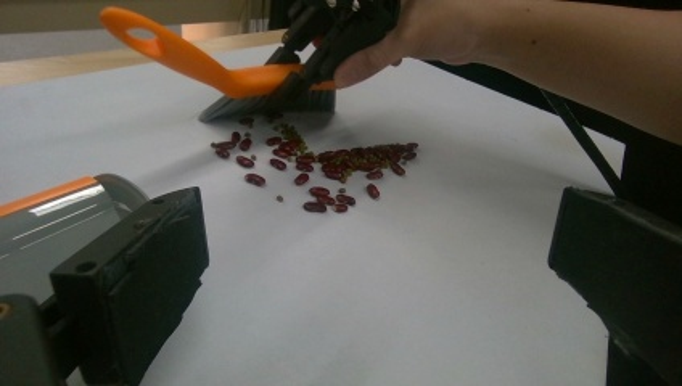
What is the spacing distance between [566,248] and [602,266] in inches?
0.42

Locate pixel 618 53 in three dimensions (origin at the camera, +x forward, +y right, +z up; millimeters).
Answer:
(270, 218, 108)

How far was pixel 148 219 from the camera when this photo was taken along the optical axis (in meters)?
0.075

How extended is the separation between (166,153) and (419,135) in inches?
10.19

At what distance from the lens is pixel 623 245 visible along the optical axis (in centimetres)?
7.0

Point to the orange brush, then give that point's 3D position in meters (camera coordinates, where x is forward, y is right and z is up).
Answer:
(242, 78), at (0.280, -0.078, 0.092)

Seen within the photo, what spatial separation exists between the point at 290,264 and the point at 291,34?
0.653 feet

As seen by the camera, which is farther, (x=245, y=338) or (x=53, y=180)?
(x=53, y=180)

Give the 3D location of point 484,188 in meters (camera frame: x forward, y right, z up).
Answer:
(0.335, 0.140, 0.003)

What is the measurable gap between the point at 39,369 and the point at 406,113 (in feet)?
1.411

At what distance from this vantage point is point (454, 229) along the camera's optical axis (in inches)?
10.94

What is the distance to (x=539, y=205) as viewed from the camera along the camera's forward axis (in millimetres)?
332

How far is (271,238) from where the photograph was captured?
9.14 inches

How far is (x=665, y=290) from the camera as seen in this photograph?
62 millimetres

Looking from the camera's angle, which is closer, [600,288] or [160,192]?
[600,288]

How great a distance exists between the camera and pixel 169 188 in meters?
0.248

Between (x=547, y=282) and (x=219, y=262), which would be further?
(x=547, y=282)

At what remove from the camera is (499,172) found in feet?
1.201
